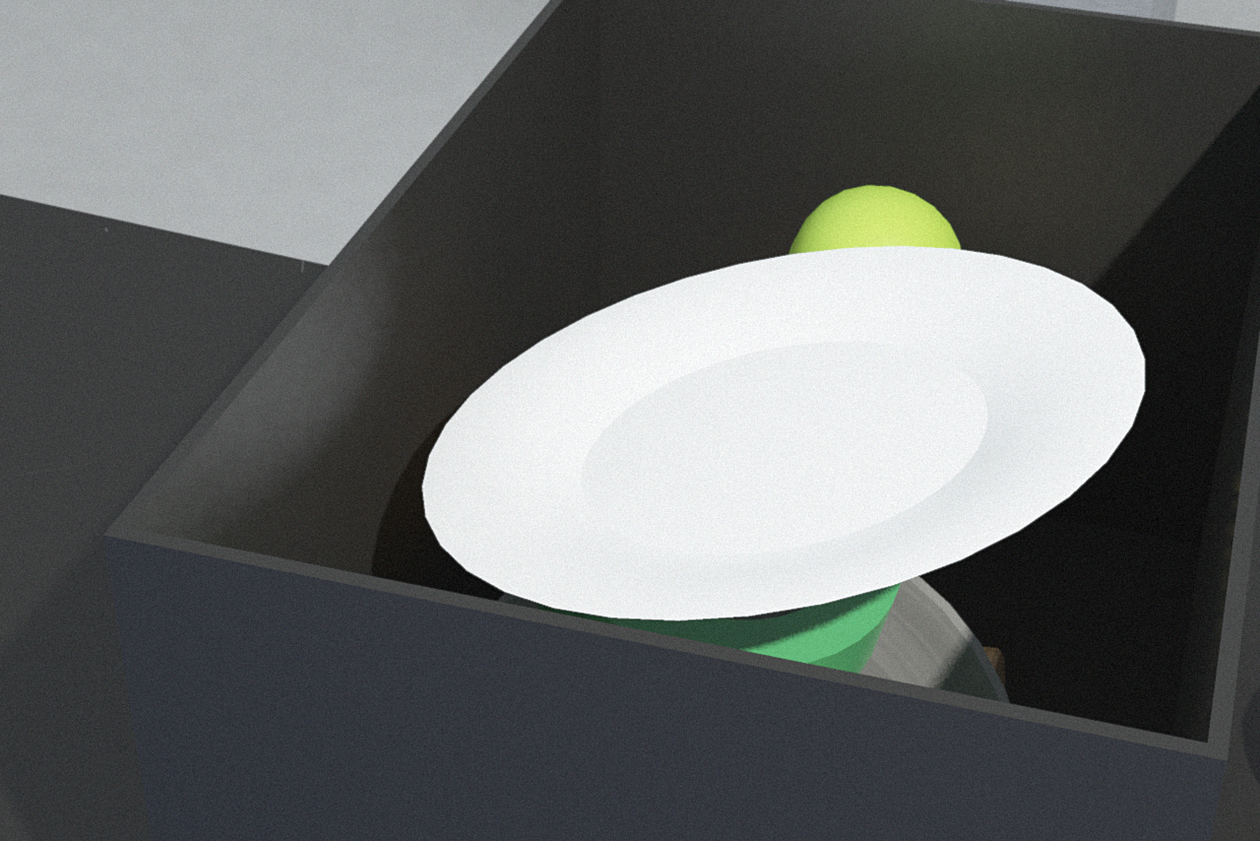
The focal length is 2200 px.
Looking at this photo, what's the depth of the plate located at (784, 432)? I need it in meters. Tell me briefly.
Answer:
0.64 m or so.
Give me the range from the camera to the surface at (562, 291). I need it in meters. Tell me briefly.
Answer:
About 0.85 m.
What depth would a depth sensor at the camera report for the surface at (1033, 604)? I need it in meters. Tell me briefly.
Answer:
0.85 m, roughly.
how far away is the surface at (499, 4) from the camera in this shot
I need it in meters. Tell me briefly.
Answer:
3.40 m or so.
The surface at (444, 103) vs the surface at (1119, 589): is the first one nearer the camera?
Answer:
no
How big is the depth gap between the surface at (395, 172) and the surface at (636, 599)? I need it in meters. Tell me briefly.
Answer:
Roughly 2.37 m.
